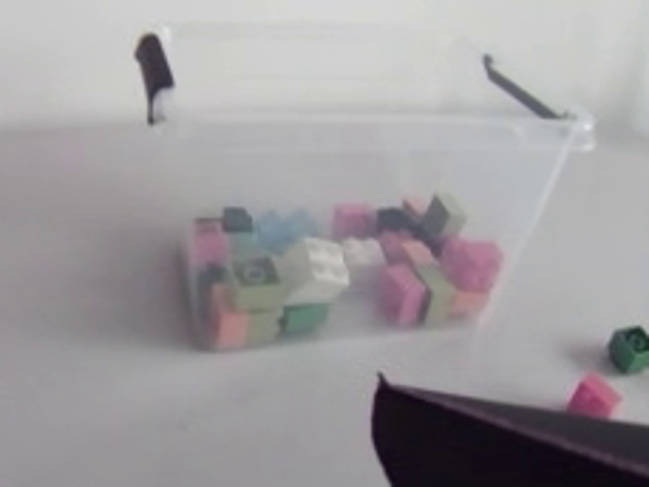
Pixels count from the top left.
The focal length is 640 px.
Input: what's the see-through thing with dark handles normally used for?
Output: storing or carrying things
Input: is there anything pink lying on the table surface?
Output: yes, there is
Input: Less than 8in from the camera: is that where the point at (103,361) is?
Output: No
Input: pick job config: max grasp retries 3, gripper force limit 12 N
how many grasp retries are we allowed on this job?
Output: The job allows at most 3 grasp retries.
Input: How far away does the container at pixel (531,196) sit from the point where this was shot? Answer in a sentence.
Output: I'd say 16.6in.
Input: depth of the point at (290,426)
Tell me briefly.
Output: 15.1in, roughly.
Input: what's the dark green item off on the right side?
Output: a toy building brick
